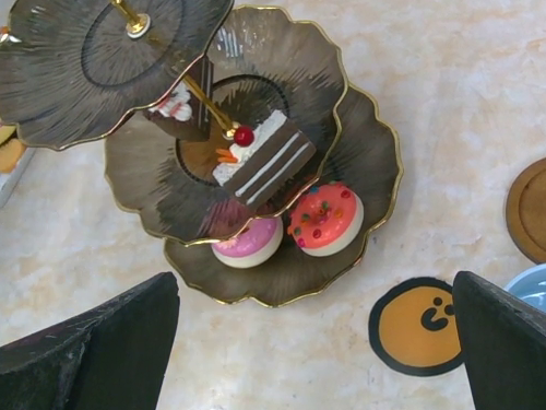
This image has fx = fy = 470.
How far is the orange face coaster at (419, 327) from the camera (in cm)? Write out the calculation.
True span ~ 7.9 cm
Opposite edges: (404, 281), (420, 376)
Span in the image = sqrt((420 - 404)**2 + (376 - 281)**2) = 96 px
Distance = focal length * true span / span in the image = 470 * 7.9 / 96 = 38.7 cm
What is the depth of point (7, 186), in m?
0.60
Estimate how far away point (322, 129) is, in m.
0.33
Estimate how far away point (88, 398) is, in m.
0.09
